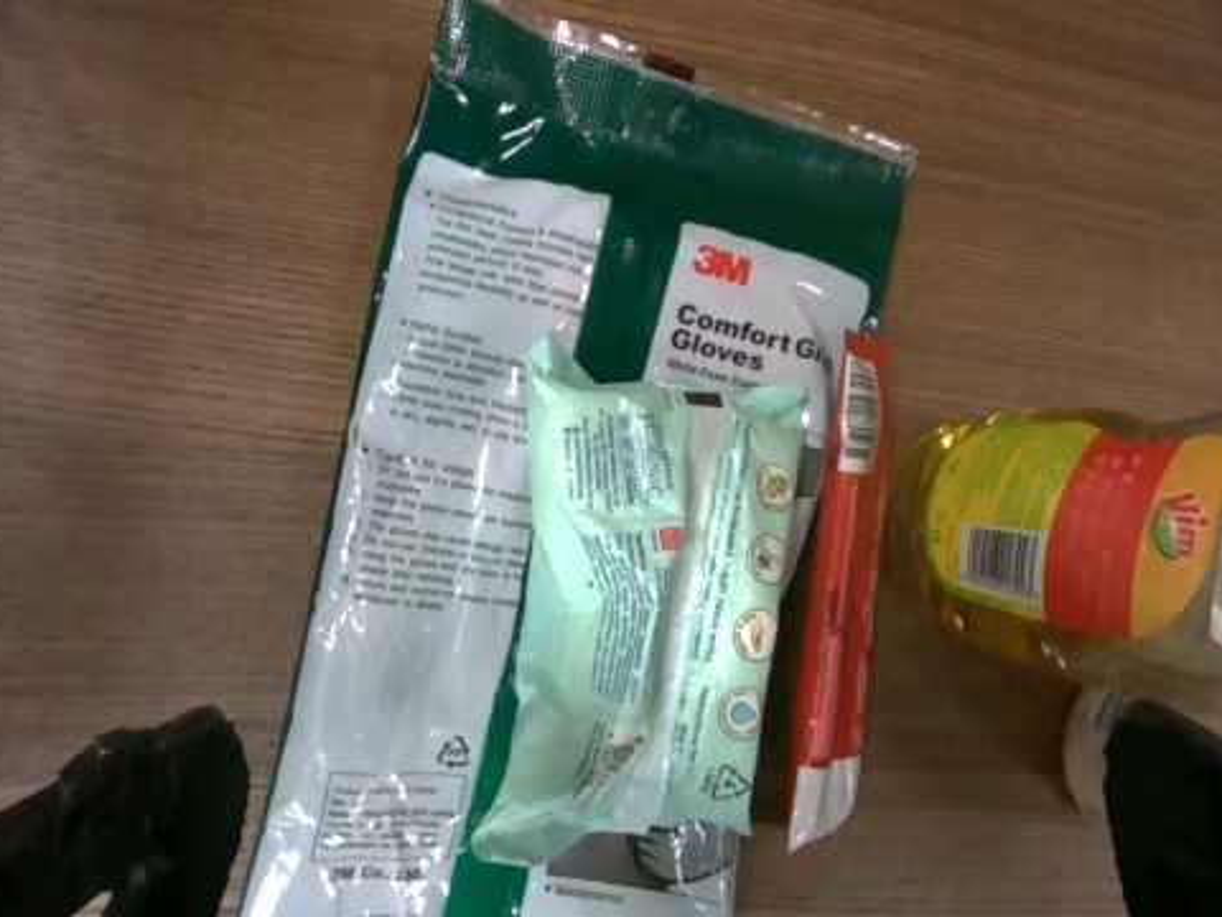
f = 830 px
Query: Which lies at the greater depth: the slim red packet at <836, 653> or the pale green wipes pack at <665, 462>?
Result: The slim red packet is more distant.
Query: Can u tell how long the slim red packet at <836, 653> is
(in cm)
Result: About 14.3 cm, I think.
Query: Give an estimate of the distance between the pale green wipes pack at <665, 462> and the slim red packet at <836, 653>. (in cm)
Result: 8.1 cm
